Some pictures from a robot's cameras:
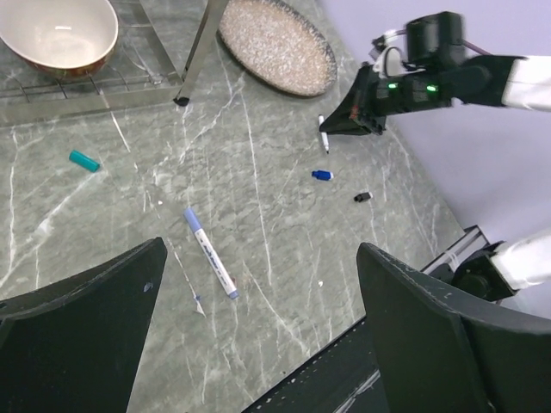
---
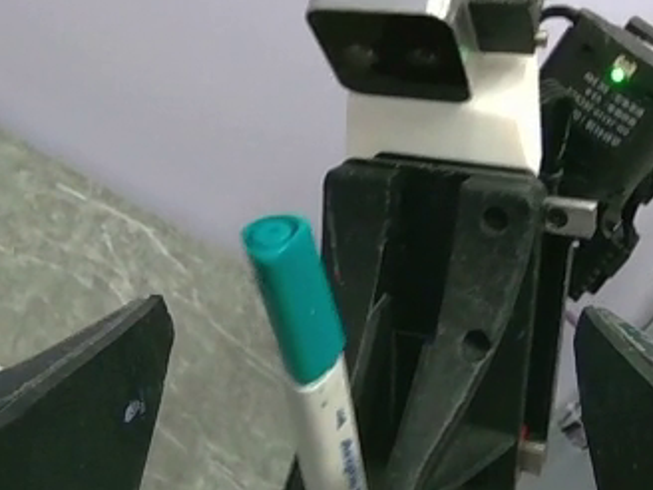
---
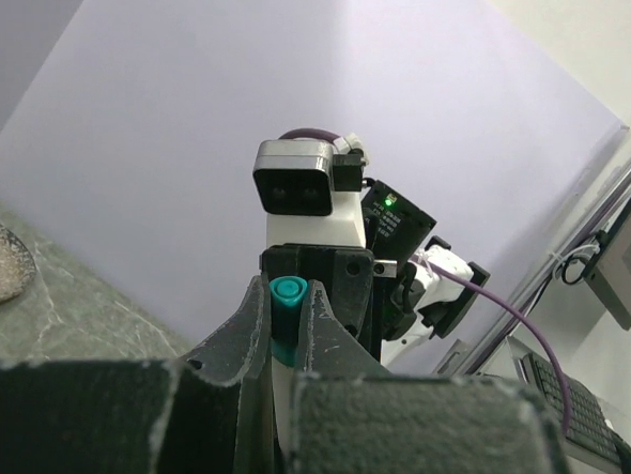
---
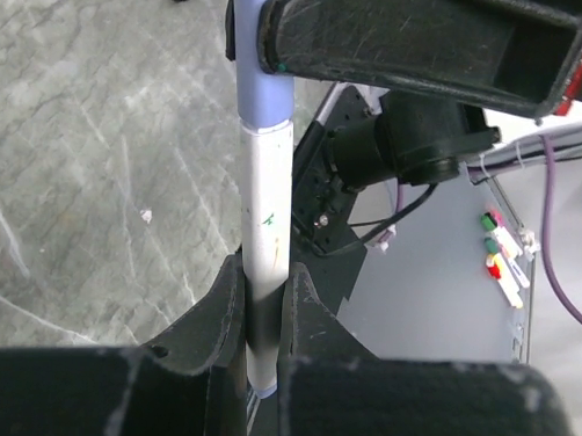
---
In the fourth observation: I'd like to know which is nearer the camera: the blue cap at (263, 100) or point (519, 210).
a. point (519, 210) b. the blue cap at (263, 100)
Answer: b. the blue cap at (263, 100)
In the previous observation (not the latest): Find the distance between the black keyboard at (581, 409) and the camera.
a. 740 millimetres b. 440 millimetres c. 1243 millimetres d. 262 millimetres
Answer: a. 740 millimetres
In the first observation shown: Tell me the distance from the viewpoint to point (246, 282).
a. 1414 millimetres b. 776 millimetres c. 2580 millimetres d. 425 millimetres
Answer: d. 425 millimetres
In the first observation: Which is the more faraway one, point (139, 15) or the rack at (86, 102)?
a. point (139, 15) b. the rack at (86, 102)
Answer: a. point (139, 15)
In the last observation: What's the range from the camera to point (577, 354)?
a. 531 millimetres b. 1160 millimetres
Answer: b. 1160 millimetres
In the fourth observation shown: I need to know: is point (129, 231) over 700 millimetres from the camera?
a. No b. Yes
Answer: a. No
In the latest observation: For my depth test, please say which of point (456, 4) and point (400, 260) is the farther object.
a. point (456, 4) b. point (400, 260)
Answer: b. point (400, 260)
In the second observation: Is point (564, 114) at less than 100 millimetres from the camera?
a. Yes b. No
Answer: b. No
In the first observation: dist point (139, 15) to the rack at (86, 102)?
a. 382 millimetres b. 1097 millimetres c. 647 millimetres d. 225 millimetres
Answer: d. 225 millimetres
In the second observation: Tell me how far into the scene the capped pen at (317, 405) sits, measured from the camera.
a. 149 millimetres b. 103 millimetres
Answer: a. 149 millimetres
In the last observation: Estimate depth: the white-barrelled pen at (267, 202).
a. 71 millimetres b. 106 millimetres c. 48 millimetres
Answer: b. 106 millimetres
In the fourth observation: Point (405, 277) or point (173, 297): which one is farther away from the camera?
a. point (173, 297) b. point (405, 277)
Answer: b. point (405, 277)
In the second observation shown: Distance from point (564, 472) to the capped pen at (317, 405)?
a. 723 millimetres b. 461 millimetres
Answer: a. 723 millimetres
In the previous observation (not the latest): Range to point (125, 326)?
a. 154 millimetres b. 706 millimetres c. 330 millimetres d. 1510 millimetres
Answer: b. 706 millimetres
